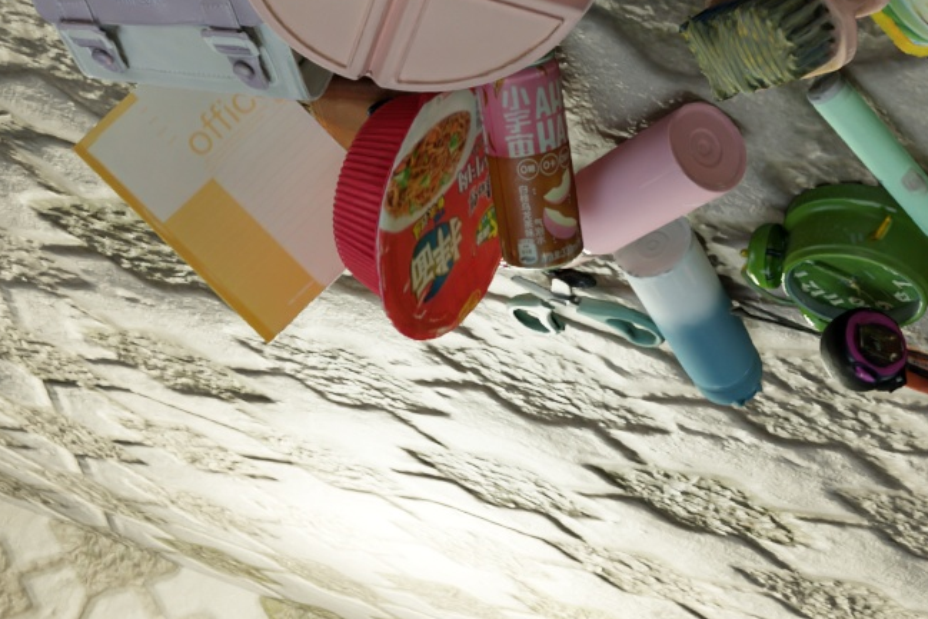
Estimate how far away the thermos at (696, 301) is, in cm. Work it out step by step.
Opposite edges: (646, 234), (747, 399)
Physical size across the view ≈ 15.7 cm
Size in pixels = √((747 − 646)² + (399 − 234)²) = 193 px
Focal length ≈ 1310 px
Distance = focal length × physical size ÷ size in pixels = 1310 × 15.7 ÷ 193 = 106.6 cm
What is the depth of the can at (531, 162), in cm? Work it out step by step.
Opposite edges: (518, 72), (543, 269)
Physical size across the view ≈ 13.5 cm
Size in pixels = √((543 − 518)² + (269 − 72)²) = 199 px
Distance = focal length × physical size ÷ size in pixels = 1310 × 13.5 ÷ 199 = 88.9 cm
